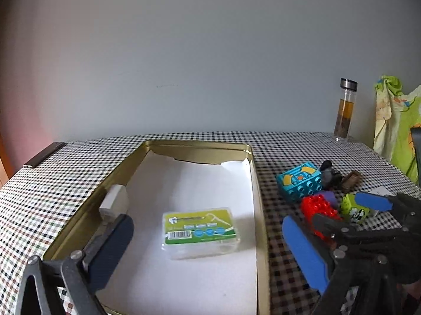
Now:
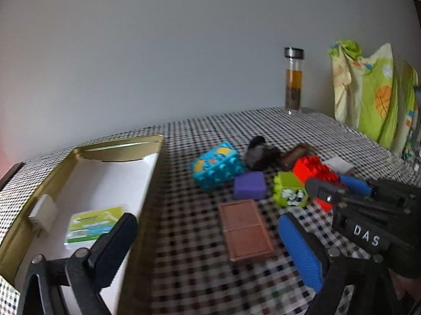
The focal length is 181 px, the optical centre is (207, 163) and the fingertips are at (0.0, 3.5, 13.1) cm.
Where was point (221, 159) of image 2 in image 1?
[308, 177]
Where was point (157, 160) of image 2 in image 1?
[256, 170]
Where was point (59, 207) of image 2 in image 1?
[130, 201]
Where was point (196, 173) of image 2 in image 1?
[287, 186]
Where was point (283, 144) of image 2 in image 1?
[339, 170]
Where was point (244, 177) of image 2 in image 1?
[321, 195]
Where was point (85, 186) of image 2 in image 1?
[160, 182]
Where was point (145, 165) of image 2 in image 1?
[226, 171]
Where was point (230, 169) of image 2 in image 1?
[313, 187]
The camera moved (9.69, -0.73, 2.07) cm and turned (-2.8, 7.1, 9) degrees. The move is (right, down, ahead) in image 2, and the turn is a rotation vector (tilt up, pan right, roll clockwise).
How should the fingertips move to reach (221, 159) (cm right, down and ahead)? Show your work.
Match in image 1: (308, 177)
Lens distortion: too large to triangulate
Estimated depth ≈ 22.3 cm
Right of the camera = (x - centre x) · depth / focal length = (221 - 207) · 22.3 / 181 = 1.7 cm
Down from the camera = (y - centre y) · depth / focal length = (159 - 163) · 22.3 / 181 = -0.5 cm
Offset = (right, down, depth) - fingertips = (1.7, -0.5, 22.3) - (0.0, 3.5, 13.1) = (1.7, -4.0, 9.2) cm
Would the fingertips close on that exact spot? no
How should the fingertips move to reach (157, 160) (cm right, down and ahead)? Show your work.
Match in image 1: (256, 170)
Lens distortion: small
With the camera's turn undone = (256, 170) rotated by (2.8, -7.1, -9) degrees = (232, 155)
Disparity in x = 232 - 157 = 75 px
Pixels from centre = 232 - 207 = 25 px
Depth = (focal length · move right - pixels from centre · move ahead) / disparity = (181 · 9.69 - 25 · 2.07) / 75 = (1753.89 - 51.75) / 75 = 1702.14 / 75 = 22.7 cm
Right of the camera ≈ -6.5 cm
Down from the camera ≈ -0.5 cm
Offset = (right, down, depth) - fingertips = (-6.5, -0.5, 22.7) - (0.0, 3.5, 13.1) = (-6.5, -4.0, 9.6) cm
Would the fingertips close on that exact spot? no
